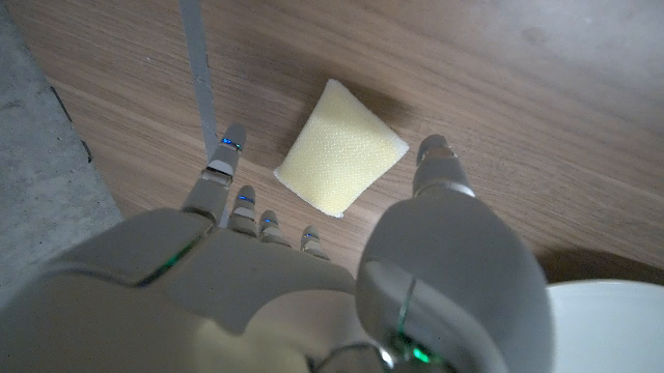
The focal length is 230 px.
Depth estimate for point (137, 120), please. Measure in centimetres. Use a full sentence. The distance between the lens and point (137, 120) is 26.1 cm.
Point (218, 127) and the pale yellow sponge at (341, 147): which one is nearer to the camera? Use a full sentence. Of point (218, 127) and the pale yellow sponge at (341, 147), the one in front from the camera's view is the pale yellow sponge at (341, 147).
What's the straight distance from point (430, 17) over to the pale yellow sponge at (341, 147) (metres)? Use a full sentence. The actual distance between point (430, 17) and the pale yellow sponge at (341, 147) is close to 0.091 m.
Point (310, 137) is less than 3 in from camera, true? No
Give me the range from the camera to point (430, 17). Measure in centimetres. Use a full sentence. From where the picture was taken, point (430, 17) is about 13.4 cm away.
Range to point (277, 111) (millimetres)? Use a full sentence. The distance between the lens and point (277, 111) is 200 mm.
